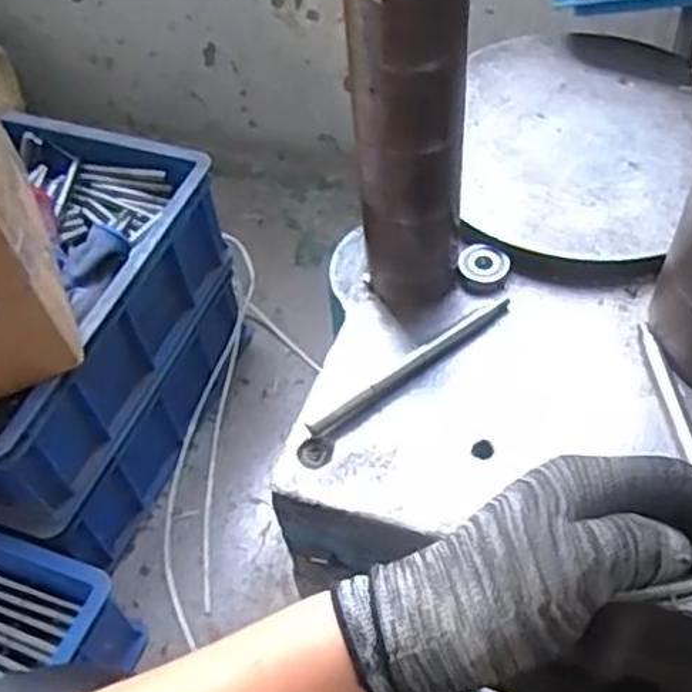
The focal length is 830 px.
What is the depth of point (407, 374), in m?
0.530
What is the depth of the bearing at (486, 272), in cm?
57.8
